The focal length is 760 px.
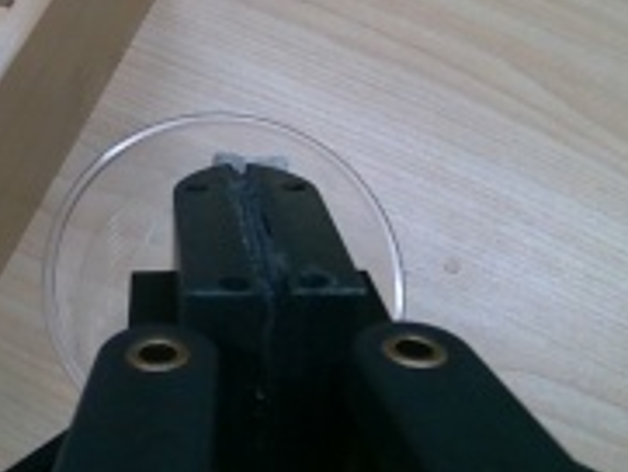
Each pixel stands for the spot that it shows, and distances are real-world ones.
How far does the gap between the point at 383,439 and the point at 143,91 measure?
0.706 feet

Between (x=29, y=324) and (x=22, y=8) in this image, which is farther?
(x=29, y=324)

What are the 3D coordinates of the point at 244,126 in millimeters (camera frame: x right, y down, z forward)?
(-25, -39, 264)

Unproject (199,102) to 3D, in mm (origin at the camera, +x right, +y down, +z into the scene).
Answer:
(-41, -48, 264)

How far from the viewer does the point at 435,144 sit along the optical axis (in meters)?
0.275

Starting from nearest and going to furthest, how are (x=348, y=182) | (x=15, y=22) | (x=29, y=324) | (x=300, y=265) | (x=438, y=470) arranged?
1. (x=438, y=470)
2. (x=300, y=265)
3. (x=15, y=22)
4. (x=29, y=324)
5. (x=348, y=182)

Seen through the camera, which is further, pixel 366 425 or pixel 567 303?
pixel 567 303

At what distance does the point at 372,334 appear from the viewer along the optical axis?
3.11 inches

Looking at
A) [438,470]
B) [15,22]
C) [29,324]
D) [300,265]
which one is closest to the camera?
[438,470]

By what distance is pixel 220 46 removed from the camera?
0.273m

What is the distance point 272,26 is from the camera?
0.921ft

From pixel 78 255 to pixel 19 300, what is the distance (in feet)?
0.077

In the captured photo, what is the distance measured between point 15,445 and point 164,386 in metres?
0.171

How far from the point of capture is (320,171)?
263 mm

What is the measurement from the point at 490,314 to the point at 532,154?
0.203 ft

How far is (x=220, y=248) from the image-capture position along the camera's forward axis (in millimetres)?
92

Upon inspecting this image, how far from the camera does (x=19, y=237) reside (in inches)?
9.15

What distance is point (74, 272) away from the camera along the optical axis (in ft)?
0.775

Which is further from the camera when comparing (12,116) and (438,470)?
(12,116)

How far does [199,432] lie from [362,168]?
209 millimetres

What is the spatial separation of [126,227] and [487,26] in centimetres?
15.8

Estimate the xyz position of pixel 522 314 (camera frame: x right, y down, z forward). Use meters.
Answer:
(0.065, 0.024, 0.259)

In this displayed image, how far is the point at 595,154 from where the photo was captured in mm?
286
